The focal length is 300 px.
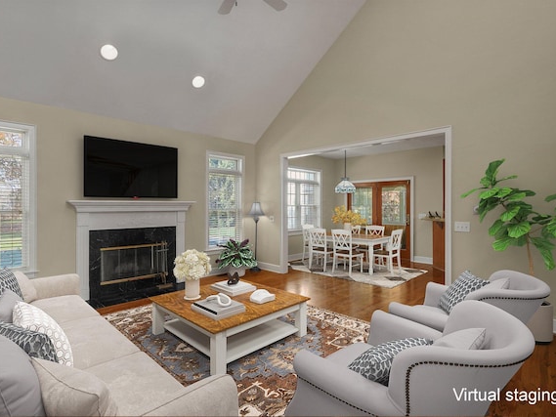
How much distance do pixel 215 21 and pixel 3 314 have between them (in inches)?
158

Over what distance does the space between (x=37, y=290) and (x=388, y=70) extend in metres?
5.34

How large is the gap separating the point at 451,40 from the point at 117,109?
4843mm

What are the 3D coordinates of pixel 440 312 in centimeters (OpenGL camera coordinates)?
(134, -86, -251)

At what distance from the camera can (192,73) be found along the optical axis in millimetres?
4557

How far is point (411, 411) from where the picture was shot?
115 centimetres

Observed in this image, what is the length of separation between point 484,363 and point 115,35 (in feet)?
15.1

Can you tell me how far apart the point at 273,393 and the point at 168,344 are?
1.27m

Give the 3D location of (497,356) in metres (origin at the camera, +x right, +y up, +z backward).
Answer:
(0.77, -0.52, -1.07)

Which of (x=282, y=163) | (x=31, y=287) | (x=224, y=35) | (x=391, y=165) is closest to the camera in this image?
(x=31, y=287)

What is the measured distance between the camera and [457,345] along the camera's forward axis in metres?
1.25

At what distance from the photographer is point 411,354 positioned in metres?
1.15

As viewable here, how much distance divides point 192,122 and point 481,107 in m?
4.38

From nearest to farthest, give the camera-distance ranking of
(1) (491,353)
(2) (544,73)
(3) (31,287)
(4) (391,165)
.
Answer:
(1) (491,353) → (3) (31,287) → (2) (544,73) → (4) (391,165)

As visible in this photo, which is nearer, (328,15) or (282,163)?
(328,15)

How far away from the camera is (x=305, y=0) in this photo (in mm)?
4366

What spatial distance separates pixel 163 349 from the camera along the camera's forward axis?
282cm

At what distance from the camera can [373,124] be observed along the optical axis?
4.79 meters

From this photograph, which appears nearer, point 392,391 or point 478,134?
point 392,391

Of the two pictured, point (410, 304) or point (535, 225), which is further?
point (410, 304)

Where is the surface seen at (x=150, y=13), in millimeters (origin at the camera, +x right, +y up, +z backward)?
(-1552, 2383, -3574)

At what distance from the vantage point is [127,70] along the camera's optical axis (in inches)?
160

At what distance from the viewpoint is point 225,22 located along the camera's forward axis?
4115 mm
